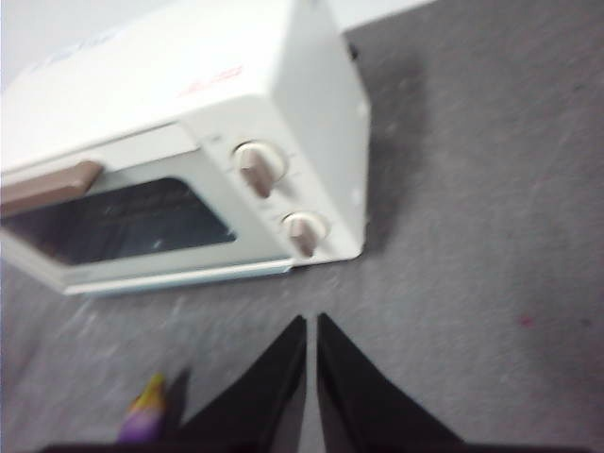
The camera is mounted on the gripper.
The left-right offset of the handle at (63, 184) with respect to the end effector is 17 cm to the left.
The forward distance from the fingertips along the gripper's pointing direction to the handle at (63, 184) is 18 cm.
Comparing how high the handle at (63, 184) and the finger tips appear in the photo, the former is higher.
